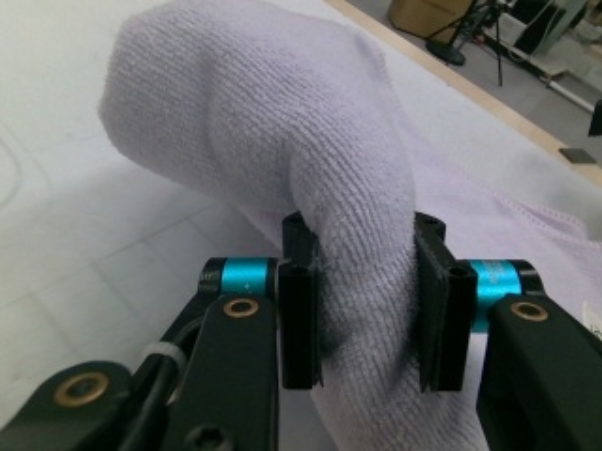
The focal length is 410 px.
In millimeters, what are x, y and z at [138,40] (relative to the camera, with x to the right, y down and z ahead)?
(-37, -42, 94)

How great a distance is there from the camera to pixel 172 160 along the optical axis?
0.342ft

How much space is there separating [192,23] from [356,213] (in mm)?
57

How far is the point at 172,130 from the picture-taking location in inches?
3.90

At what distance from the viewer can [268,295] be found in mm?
81

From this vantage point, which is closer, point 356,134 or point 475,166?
point 356,134

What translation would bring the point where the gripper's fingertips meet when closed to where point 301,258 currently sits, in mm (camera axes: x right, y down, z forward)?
(-15, -1, -32)

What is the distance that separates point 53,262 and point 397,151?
11.6 cm

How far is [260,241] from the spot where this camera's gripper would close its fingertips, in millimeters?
65

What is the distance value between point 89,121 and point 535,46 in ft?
10.857

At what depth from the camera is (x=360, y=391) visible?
8.1cm

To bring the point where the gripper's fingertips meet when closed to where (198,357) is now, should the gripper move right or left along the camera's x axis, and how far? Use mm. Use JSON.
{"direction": "left", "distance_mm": 29}

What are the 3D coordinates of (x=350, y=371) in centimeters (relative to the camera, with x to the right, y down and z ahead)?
(1.0, 2.9, 8.2)

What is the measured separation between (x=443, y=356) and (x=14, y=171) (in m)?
0.162

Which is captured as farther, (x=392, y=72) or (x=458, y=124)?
(x=392, y=72)

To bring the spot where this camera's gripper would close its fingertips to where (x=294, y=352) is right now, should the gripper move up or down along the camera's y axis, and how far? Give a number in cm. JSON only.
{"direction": "down", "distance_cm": 1.7}

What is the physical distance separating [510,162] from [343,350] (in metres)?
0.271

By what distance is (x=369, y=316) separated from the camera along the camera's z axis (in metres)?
0.083

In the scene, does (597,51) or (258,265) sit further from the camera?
(597,51)

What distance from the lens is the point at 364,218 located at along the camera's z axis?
8.5cm

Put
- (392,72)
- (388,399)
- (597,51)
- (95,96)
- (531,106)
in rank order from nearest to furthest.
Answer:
(388,399)
(95,96)
(392,72)
(531,106)
(597,51)

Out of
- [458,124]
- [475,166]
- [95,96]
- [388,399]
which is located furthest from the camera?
[458,124]

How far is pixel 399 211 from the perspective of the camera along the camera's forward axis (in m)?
0.089

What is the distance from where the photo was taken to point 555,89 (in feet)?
8.952

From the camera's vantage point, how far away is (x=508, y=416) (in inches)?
2.70

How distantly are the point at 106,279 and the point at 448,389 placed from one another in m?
0.112

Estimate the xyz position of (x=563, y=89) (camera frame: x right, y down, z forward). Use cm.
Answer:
(185.8, -96.6, 278.2)
